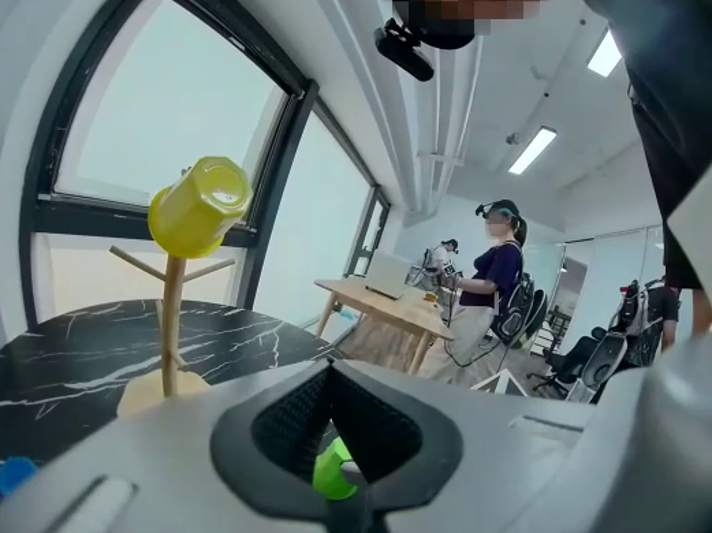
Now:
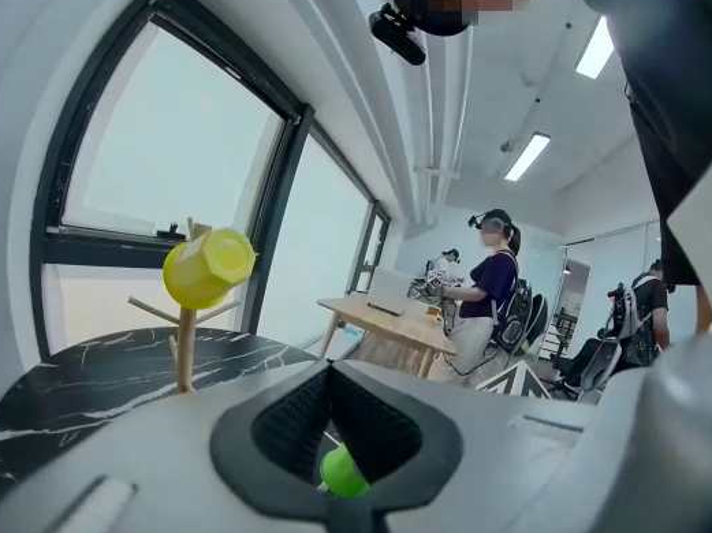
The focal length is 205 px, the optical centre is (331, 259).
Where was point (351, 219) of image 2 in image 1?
[352, 202]
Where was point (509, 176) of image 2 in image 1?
[512, 169]
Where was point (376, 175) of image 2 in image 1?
[379, 158]
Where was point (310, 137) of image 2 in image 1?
[314, 114]
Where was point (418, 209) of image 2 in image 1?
[420, 197]
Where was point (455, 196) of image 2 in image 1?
[457, 185]
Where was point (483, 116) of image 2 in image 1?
[490, 107]
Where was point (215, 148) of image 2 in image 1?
[215, 119]
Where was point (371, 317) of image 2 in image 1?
[368, 299]
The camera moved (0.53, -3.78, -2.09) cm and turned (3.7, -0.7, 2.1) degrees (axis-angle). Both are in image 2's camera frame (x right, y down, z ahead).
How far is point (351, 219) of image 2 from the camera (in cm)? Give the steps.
Same point in image 1: (352, 202)
Lens distortion: small
Without the rotation = (352, 202) rotated by (-3.7, 0.7, -2.1) degrees = (352, 215)
Disparity in y = 215 − 219 = -4 px, too small to triangulate
Depth by eye ≈ 217.2 cm
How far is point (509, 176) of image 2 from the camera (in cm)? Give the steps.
Same point in image 1: (512, 169)
Lens distortion: too large to triangulate
Depth by eye ≈ 256.9 cm
